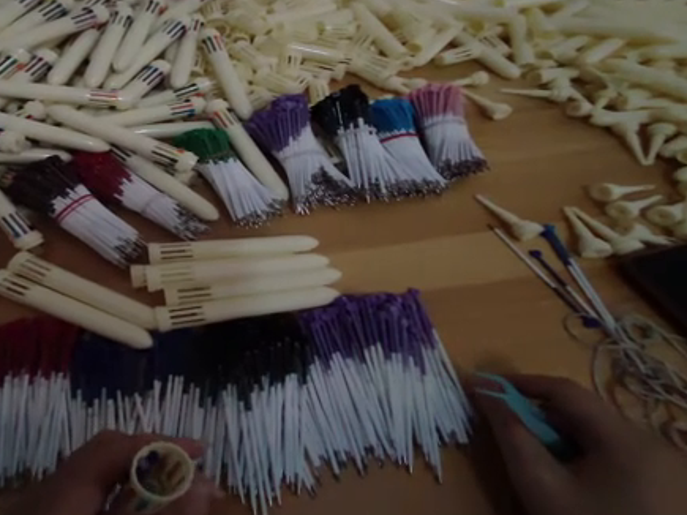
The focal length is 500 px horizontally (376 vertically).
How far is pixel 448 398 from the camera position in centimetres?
34.5

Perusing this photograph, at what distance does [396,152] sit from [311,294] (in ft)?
0.54

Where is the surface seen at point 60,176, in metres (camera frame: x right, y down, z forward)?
(-0.187, -0.068, 0.297)

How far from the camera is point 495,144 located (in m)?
0.48

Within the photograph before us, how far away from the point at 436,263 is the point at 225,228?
150mm

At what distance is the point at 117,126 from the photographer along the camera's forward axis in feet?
1.07

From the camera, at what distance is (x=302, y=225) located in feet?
1.27

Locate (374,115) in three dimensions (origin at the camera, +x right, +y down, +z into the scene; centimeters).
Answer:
(2.6, -15.1, 40.7)

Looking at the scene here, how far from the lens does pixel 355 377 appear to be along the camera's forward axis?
0.34 meters

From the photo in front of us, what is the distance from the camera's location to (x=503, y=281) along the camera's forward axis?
40.2 centimetres

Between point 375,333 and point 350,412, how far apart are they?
5.8cm

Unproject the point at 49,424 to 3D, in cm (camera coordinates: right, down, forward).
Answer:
(-16.1, 12.6, 27.4)

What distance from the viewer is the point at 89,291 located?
301 millimetres

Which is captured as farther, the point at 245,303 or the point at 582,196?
the point at 582,196

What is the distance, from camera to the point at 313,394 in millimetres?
324

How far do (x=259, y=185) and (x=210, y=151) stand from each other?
0.05m

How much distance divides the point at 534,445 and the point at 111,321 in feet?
0.76

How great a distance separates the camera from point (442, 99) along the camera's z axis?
43.0 centimetres

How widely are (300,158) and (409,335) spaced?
0.549 ft

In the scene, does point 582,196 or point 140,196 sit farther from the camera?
point 582,196
